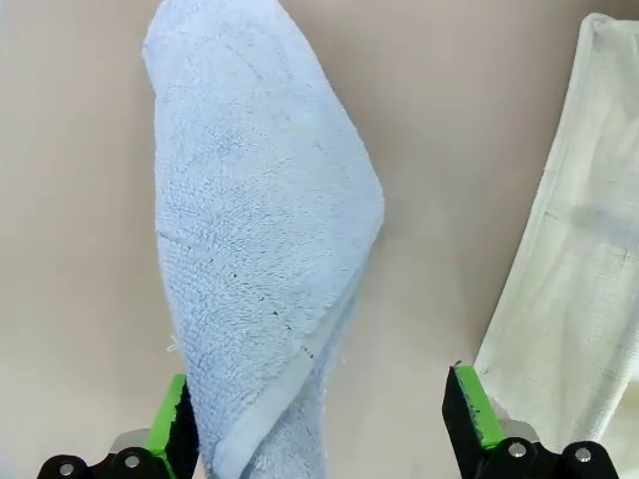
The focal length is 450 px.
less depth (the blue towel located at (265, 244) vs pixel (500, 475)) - pixel (500, 475)
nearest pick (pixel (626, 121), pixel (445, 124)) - pixel (626, 121)
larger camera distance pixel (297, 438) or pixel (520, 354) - pixel (520, 354)
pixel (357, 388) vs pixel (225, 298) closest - pixel (225, 298)
